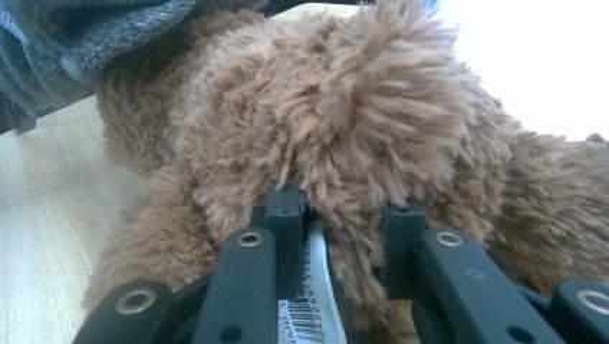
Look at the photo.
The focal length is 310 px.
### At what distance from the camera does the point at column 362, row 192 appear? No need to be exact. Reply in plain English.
Around 8 cm.

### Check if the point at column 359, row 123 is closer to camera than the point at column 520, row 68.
Yes

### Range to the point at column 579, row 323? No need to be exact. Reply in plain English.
The camera is 5 cm from the point at column 579, row 323.

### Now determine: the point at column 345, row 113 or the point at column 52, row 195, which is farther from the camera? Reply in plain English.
I think the point at column 52, row 195.

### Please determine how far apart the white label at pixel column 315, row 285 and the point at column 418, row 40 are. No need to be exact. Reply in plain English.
7 cm

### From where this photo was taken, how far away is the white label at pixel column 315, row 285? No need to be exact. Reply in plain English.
Approximately 8 cm.

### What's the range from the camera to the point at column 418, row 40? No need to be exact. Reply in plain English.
That's 9 cm.

